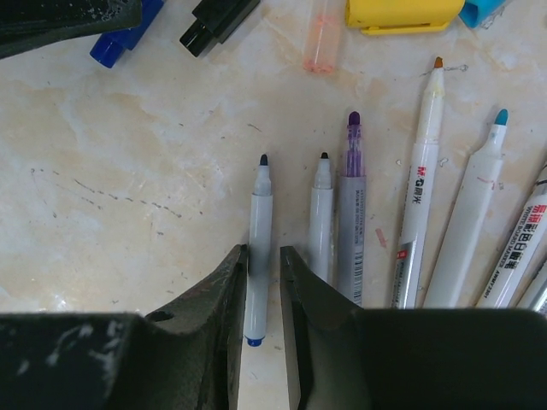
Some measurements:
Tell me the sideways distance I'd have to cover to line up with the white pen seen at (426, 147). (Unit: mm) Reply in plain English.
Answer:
The lateral move that lines the hand up with the white pen seen at (426, 147) is 65 millimeters to the right.
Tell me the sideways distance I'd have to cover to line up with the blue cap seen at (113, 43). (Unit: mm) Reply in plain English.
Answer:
The lateral move that lines the hand up with the blue cap seen at (113, 43) is 57 millimeters to the left.
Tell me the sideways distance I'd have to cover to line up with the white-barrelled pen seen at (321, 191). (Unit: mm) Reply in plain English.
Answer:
The lateral move that lines the hand up with the white-barrelled pen seen at (321, 191) is 24 millimeters to the right.
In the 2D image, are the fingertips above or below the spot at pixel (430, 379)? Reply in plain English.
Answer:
The fingertips appear above the spot at pixel (430, 379) in the 2D image.
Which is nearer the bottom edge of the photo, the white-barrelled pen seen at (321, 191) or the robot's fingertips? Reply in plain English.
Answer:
The robot's fingertips are nearer the bottom of the photo than the white-barrelled pen seen at (321, 191).
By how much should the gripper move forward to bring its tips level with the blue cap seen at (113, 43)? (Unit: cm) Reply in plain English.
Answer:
Projected onto the approach axis, the distance from the fingertips to the blue cap seen at (113, 43) comes to 4.9 centimeters.
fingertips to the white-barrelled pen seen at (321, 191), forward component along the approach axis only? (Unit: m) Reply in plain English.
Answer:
The axial distance from the jaws to the white-barrelled pen seen at (321, 191) is 0.013 meters.
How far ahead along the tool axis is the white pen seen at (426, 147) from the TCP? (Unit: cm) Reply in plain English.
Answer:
The axial distance from the jaws to the white pen seen at (426, 147) is 2.4 centimeters.
